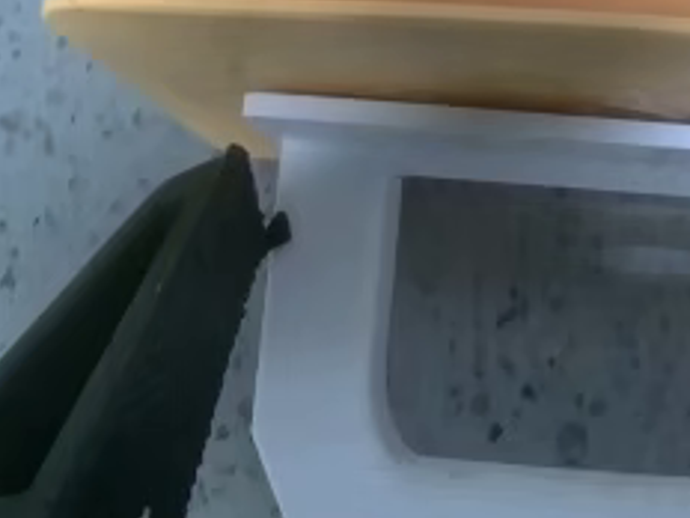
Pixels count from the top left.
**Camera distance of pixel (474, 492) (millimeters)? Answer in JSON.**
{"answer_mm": 127}

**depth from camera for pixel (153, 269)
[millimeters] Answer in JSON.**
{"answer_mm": 104}

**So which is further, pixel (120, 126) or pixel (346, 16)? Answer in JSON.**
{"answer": "pixel (120, 126)"}

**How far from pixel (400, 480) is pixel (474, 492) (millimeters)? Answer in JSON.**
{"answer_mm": 10}

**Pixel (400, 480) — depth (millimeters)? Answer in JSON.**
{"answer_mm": 130}

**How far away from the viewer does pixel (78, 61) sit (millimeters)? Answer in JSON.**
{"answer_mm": 186}

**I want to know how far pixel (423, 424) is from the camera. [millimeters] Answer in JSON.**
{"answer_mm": 165}

